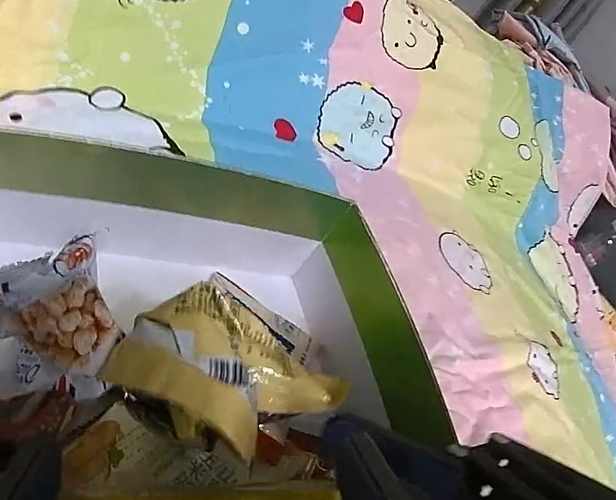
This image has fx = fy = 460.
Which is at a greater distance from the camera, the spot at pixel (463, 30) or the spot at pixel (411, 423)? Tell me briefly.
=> The spot at pixel (463, 30) is farther.
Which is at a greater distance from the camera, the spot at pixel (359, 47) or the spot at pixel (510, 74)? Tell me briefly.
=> The spot at pixel (510, 74) is farther.
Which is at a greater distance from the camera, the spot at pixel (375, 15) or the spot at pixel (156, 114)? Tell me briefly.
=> The spot at pixel (375, 15) is farther.
